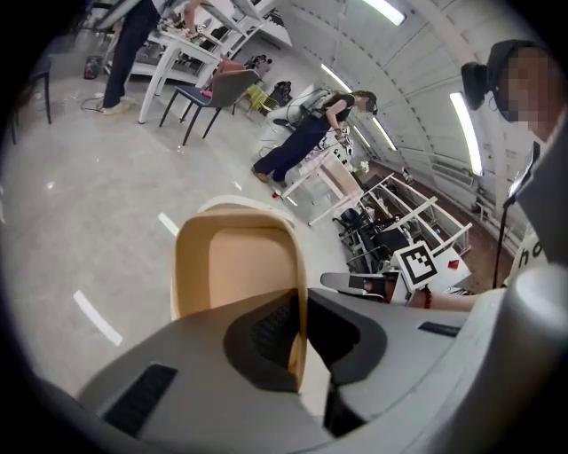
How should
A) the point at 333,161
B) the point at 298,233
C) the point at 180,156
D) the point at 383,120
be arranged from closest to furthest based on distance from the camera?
the point at 180,156, the point at 333,161, the point at 298,233, the point at 383,120

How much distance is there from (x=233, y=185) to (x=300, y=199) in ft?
3.569

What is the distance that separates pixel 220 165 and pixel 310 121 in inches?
37.63

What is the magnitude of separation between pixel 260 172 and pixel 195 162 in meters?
0.680

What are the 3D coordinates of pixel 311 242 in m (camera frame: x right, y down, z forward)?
(0.212, 0.239, 1.506)

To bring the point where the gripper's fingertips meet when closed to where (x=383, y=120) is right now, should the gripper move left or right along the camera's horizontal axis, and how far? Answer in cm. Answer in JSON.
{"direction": "right", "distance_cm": 275.2}

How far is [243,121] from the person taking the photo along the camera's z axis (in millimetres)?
2276

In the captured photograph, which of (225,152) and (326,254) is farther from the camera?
(326,254)

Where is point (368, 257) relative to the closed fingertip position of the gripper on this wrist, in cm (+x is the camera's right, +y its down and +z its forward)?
(147.0, 65.6, 227.5)

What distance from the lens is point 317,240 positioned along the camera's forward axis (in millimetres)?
1618

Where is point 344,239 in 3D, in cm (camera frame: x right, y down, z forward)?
(96.5, 34.3, 241.2)

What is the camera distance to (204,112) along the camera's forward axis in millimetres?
1382

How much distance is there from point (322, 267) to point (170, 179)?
1.524 m

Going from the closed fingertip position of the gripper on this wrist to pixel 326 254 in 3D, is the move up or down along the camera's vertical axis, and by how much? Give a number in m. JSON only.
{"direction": "down", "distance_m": 0.356}

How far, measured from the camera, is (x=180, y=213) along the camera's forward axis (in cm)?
62.4

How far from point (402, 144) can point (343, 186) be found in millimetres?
3968

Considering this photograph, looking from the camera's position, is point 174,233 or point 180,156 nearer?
point 174,233

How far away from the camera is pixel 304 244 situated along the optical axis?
1377mm

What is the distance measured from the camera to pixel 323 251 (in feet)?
5.230

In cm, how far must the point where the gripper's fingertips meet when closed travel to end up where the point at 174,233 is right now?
75.6

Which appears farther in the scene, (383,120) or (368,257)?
(383,120)

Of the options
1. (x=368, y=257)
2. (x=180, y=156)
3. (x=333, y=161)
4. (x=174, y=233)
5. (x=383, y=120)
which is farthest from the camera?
(x=383, y=120)

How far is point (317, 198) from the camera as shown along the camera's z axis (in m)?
2.601

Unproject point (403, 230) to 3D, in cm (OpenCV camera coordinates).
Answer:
(196.1, 15.2, 199.6)

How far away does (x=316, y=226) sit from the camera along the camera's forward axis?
1832 millimetres

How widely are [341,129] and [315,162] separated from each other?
427mm

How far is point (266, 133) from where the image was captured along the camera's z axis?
2.845 metres
